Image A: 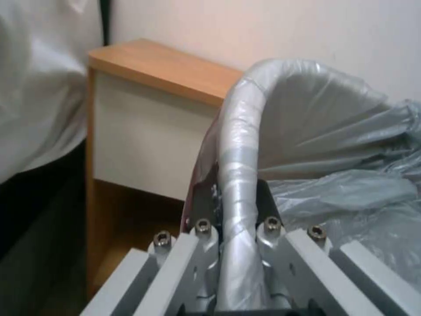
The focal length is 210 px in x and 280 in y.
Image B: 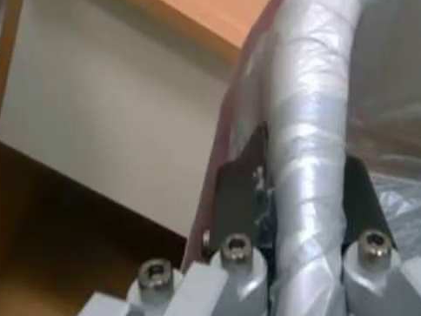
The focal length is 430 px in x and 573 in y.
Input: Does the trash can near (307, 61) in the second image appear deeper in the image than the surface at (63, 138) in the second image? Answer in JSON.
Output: {"estimate": false}
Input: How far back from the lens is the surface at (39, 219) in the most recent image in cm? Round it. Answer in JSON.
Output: {"estimate_cm": 68}
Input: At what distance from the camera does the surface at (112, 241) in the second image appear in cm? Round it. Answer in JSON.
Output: {"estimate_cm": 71}
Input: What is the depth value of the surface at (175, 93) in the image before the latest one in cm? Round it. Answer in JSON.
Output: {"estimate_cm": 33}
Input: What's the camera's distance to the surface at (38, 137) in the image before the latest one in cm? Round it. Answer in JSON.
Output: {"estimate_cm": 32}
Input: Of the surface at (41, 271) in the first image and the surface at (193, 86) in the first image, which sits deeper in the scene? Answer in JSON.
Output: {"estimate": "surface at (41, 271) in the first image"}
